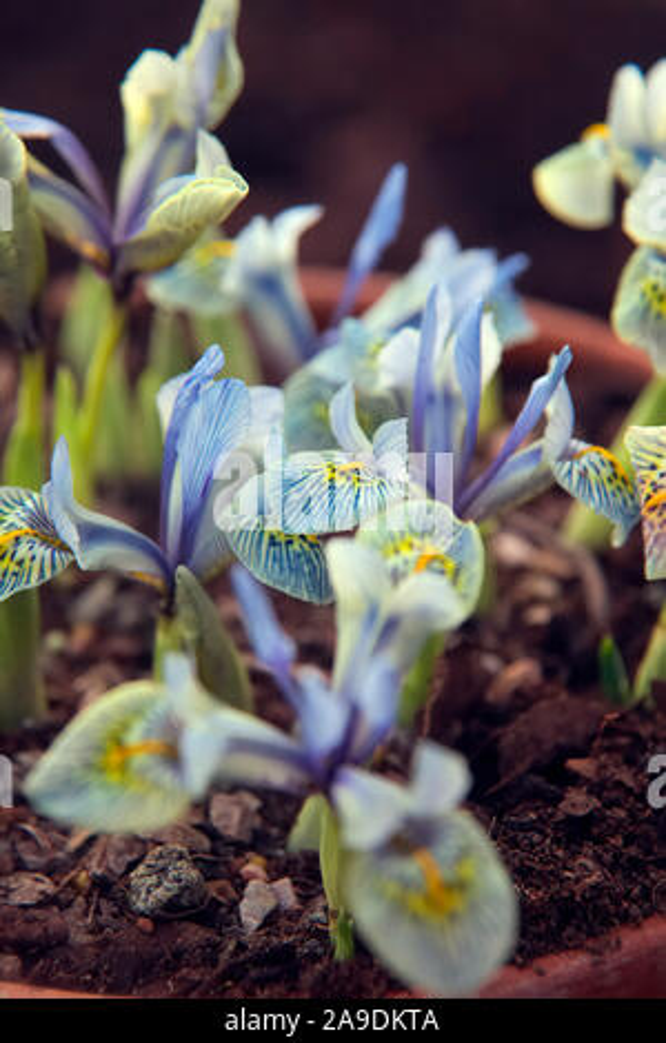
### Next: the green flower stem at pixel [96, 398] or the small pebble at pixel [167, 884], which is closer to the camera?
small pebble

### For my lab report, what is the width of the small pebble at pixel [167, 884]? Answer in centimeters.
1.3

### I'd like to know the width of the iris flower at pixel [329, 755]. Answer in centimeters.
6.1

